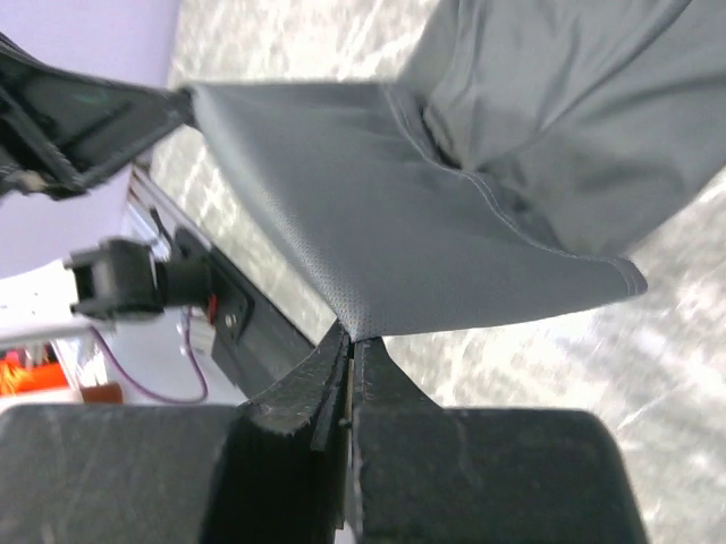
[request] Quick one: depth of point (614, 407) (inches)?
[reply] roughly 10.5 inches
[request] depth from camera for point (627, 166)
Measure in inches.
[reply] roughly 10.1 inches
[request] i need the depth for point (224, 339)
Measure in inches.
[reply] roughly 21.7 inches
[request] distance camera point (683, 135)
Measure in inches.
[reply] roughly 9.4 inches
